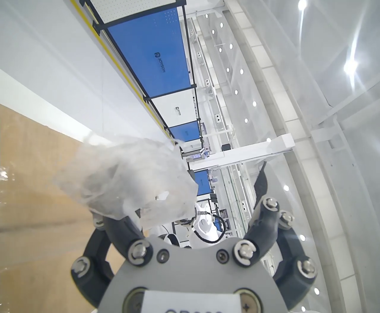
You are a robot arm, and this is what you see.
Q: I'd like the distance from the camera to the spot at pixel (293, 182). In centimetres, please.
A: Measured from the camera, the spot at pixel (293, 182) is 533.8 centimetres away.
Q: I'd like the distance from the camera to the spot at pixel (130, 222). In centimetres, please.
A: Measured from the camera, the spot at pixel (130, 222) is 7.5 centimetres away.
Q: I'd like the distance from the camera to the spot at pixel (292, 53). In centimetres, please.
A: Measured from the camera, the spot at pixel (292, 53) is 450.4 centimetres away.
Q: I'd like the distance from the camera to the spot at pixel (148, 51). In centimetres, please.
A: Measured from the camera, the spot at pixel (148, 51) is 210.7 centimetres away.
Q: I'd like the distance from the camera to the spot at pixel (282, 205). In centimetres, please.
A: Measured from the camera, the spot at pixel (282, 205) is 8.4 centimetres away.
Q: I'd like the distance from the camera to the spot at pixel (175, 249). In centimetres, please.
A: Measured from the camera, the spot at pixel (175, 249) is 6.1 centimetres away.
